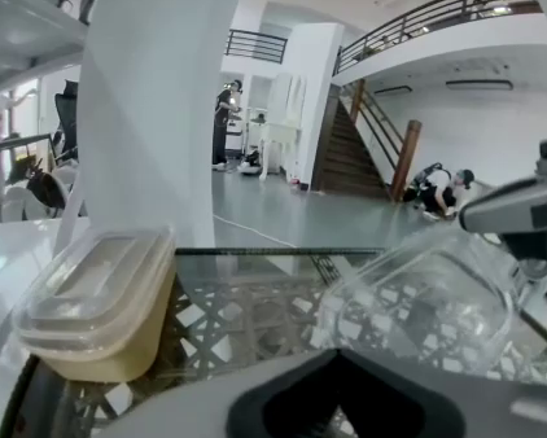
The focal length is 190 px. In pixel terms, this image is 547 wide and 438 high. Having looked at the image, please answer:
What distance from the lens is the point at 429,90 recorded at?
3133 millimetres

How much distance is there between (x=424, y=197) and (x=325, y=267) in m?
3.354

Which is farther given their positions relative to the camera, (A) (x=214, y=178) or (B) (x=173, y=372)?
(A) (x=214, y=178)

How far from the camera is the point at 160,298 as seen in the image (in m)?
0.172

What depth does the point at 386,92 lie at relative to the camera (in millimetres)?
4197

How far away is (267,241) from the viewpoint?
1140 millimetres

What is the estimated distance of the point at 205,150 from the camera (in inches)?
18.33

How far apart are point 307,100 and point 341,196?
4.561ft

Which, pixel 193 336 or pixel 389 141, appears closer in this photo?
pixel 193 336

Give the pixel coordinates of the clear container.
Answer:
(425, 301)

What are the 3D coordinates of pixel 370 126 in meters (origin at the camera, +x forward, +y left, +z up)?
(3.782, -1.960, 2.097)

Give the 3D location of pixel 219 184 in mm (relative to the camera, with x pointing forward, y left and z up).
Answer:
(2390, 637, 408)

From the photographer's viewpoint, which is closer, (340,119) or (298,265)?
(298,265)

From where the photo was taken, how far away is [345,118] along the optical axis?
4198 mm

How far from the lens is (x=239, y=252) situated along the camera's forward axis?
0.286m

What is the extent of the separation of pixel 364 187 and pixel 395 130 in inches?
52.86

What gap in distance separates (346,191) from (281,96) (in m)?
2.730

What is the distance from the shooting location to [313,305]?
0.675ft
